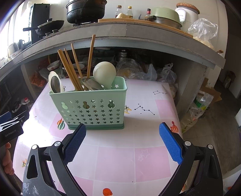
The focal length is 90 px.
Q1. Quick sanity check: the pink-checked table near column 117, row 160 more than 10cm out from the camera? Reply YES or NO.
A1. YES

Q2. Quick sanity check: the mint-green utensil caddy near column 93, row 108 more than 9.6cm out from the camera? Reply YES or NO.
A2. YES

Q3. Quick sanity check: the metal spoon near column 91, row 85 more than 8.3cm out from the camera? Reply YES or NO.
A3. YES

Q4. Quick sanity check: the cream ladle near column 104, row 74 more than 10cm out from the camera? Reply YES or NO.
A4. YES

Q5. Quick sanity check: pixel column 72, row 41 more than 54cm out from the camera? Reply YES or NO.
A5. NO

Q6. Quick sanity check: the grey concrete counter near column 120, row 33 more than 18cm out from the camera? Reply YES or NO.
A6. YES

